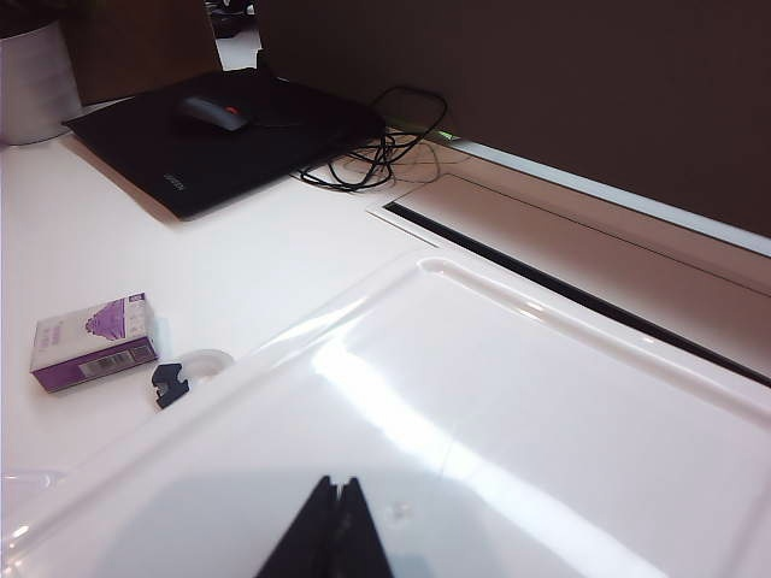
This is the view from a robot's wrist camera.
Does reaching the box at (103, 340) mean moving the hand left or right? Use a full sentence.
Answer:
To bring the tool in line with the box at (103, 340), nudge it left.
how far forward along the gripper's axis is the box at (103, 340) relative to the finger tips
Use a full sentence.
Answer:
Along the tool axis, the box at (103, 340) sits beyond the tool tip by 227 millimeters.
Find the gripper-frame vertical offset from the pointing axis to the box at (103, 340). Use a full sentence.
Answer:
The up/down offset of the box at (103, 340) from the tool axis, in gripper coordinates, is 139 millimeters down.
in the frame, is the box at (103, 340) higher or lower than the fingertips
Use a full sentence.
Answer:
The box at (103, 340) is higher in the frame.
